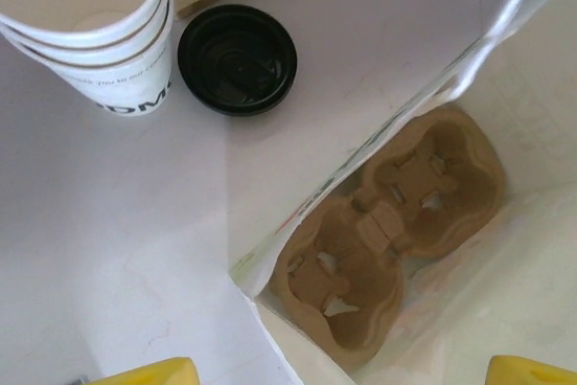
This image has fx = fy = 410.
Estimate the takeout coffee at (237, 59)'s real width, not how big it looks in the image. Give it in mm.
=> The takeout coffee at (237, 59): about 89 millimeters.
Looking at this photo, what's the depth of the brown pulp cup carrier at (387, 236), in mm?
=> 323 millimeters from the camera.
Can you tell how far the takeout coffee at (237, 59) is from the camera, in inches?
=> About 13.0 inches from the camera.
